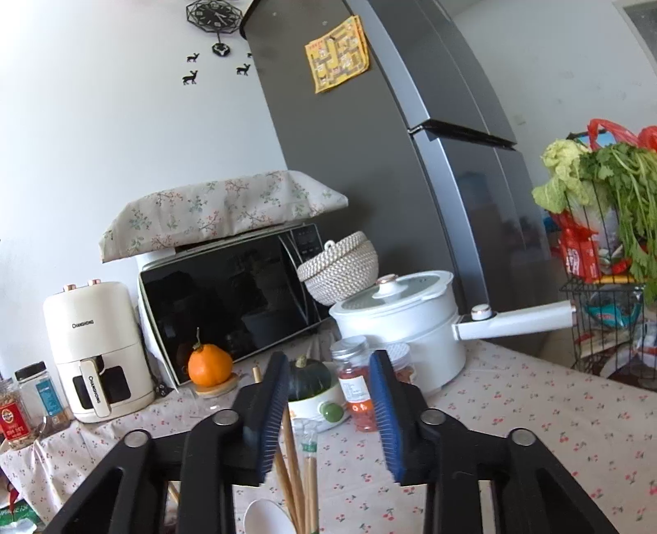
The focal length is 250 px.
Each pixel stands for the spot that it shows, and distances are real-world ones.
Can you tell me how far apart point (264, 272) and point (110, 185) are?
622mm

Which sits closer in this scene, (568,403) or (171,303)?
(568,403)

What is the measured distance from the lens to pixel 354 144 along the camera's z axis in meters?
0.834

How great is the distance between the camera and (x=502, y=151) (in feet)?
3.293

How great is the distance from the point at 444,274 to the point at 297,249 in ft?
1.176

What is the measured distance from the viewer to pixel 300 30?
816 mm

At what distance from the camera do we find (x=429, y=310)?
45.3 centimetres

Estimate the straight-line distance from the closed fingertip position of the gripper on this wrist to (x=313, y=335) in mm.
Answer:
664

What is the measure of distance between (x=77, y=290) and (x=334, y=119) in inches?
33.48

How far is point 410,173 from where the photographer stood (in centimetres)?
72.8

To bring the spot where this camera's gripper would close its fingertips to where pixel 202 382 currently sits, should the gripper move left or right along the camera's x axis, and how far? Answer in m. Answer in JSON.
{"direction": "left", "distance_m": 0.216}

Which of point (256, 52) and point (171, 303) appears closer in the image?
point (171, 303)

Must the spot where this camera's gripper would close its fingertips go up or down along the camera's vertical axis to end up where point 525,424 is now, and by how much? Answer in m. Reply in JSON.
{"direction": "down", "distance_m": 0.159}

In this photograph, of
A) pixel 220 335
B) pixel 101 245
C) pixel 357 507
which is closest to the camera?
pixel 357 507

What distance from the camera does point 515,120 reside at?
2.412 metres

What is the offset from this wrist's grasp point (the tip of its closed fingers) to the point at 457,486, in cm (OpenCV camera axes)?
(2.7, 1.0, -7.9)

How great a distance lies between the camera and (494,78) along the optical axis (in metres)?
2.380

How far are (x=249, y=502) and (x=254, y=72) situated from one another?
1473 mm

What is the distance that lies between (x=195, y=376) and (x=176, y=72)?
1155 mm

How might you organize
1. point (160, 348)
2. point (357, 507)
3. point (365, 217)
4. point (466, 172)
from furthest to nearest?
point (365, 217), point (466, 172), point (160, 348), point (357, 507)

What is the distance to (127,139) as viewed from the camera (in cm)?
78.7

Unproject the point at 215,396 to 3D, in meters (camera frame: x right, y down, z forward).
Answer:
(-0.194, 0.205, 0.460)

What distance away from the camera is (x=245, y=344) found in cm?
64.5

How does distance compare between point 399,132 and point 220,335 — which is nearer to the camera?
point 220,335

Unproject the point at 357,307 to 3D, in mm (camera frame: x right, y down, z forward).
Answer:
(48, 53, 511)

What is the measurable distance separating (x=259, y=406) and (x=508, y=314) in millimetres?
465

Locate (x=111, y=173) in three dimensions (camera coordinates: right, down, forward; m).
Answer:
(-0.707, -0.335, 0.752)
